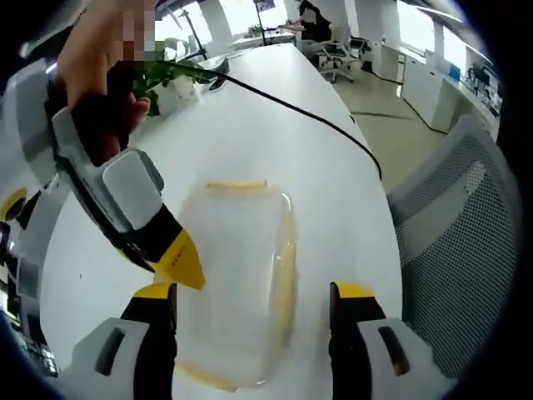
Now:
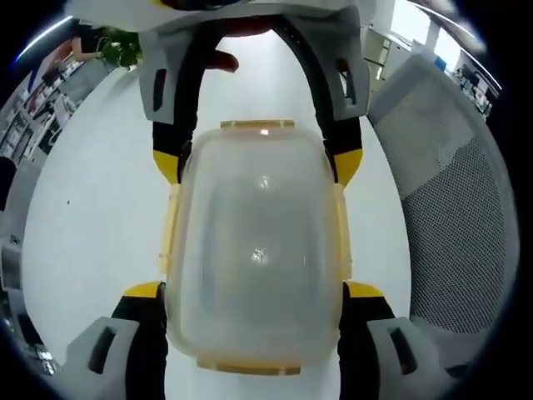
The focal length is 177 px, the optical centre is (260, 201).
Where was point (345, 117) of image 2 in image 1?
moved
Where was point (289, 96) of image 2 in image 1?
[292, 201]
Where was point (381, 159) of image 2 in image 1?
[393, 295]
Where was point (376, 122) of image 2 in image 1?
[402, 225]
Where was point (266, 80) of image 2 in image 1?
[267, 168]
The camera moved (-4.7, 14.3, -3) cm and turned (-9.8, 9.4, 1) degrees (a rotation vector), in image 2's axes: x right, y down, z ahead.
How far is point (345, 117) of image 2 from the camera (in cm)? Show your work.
In image 1: it moved, so can't triangulate
Depth by eye ~ 8.2 cm
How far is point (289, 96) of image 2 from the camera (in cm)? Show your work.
In image 1: (292, 201)
Lens distortion: too large to triangulate
Depth by eye ~ 26.6 cm
